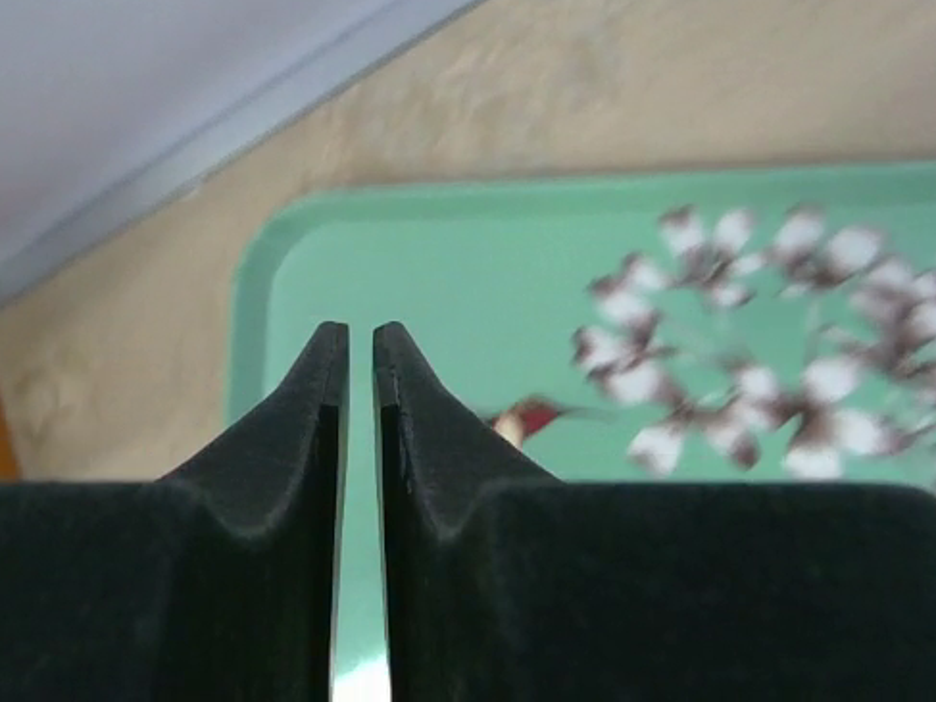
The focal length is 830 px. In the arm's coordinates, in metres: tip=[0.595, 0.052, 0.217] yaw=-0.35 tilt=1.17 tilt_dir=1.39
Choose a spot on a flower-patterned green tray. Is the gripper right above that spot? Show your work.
Flower-patterned green tray: at (837, 322)
Spot straight below the gripper: (552, 404)
Offset right in the picture ≈ 0.102 m
Offset up in the picture ≈ 0.024 m
Picture right, in the arm's axes = (cos(yaw), sin(yaw)) = (cos(-0.35), sin(-0.35)) = (0.939, -0.343)
Picture up, in the arm's axes = (-sin(yaw), cos(yaw)) = (0.343, 0.939)
Move = offset right * picture right + offset up * picture up = 0.102 * (0.939, -0.343) + 0.024 * (0.343, 0.939) = (0.104, -0.012) m
Target = tip + move = (0.595, 0.052) + (0.104, -0.012) = (0.699, 0.040) m
Distance to move = sqrt(0.104^2 + (-0.012)^2) = 0.105 m
Lined up (within 0.02 m)? 0.105 >= 0.02, so no
